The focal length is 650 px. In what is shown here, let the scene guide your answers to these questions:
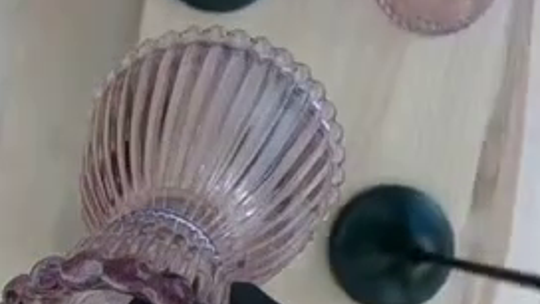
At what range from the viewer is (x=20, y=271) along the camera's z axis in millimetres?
361

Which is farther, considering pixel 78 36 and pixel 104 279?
pixel 78 36

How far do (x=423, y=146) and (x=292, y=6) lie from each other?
10.5 centimetres

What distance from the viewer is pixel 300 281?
367mm

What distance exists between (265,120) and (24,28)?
0.895 feet

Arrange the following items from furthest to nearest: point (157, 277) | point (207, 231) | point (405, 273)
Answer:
point (405, 273)
point (207, 231)
point (157, 277)

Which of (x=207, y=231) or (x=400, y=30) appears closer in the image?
(x=207, y=231)

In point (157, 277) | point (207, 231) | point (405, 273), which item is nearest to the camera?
point (157, 277)

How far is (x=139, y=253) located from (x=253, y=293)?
0.020m

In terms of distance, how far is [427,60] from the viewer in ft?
1.259

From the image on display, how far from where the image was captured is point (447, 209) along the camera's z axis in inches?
15.04

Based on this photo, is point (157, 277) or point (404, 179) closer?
point (157, 277)

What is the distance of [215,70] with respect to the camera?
0.144m

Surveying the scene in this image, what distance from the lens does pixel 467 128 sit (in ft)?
1.266

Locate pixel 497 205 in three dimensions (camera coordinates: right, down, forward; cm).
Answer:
(13.9, 3.5, 43.8)

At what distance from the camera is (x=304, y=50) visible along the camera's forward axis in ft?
1.205

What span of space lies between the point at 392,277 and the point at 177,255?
0.871 ft

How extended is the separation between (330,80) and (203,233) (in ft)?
0.843

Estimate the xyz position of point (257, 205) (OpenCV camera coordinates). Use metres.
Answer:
(-0.003, 0.011, 0.138)

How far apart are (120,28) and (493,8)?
0.674 ft

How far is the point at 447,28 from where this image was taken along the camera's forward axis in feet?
1.239

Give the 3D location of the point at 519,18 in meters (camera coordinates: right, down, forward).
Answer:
(0.150, -0.080, 0.446)

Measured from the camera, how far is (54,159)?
1.209 ft
